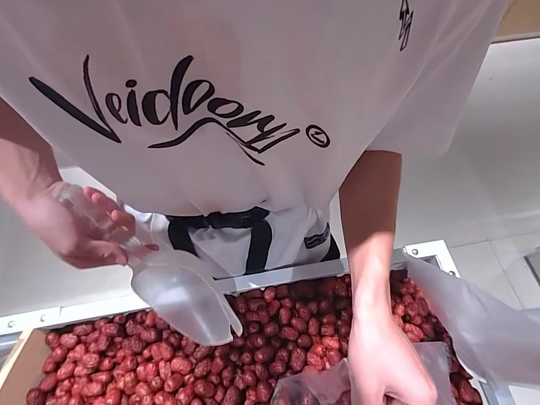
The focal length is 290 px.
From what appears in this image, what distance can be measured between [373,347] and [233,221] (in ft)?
0.715

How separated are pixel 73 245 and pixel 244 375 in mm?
330

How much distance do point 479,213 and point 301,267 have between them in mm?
1718

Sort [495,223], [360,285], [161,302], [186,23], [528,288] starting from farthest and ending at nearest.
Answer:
[495,223] > [528,288] > [161,302] > [360,285] > [186,23]

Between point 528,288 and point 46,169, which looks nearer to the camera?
point 46,169

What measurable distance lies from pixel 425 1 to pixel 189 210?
283mm

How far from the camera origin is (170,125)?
0.223 m

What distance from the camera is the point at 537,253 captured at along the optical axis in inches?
59.78

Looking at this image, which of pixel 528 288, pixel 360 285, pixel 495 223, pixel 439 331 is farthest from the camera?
pixel 495 223

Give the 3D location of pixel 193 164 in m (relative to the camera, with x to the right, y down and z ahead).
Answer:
(-0.073, -0.036, 0.281)

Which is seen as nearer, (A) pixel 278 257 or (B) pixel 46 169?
(B) pixel 46 169

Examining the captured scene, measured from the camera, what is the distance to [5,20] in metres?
0.166

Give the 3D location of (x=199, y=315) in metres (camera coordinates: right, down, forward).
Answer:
(-0.102, 0.164, 0.424)

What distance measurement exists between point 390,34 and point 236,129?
5.01 inches

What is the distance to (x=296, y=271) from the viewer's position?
0.543 meters

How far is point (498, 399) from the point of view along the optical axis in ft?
1.516

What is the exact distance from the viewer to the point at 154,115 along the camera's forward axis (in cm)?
21.6

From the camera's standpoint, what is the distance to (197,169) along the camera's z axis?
0.940 ft

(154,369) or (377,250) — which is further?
(154,369)

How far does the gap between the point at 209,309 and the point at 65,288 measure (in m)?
1.580

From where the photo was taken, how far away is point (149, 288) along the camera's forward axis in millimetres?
403

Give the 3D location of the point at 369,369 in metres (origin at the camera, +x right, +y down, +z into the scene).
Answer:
(0.093, 0.155, 0.273)

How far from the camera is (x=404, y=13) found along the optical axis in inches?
7.39
